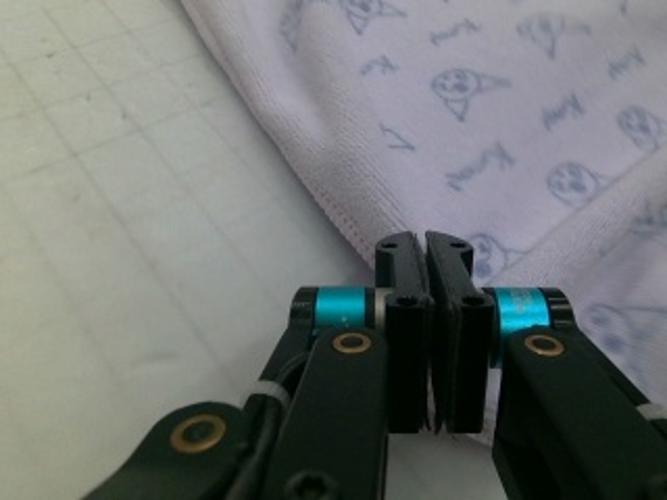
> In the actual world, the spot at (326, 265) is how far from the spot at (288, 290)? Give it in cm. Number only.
1.2
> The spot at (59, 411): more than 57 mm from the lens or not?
Yes
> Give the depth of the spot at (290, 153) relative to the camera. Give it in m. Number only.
0.139
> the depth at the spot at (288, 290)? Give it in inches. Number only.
5.0
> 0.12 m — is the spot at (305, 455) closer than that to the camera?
Yes
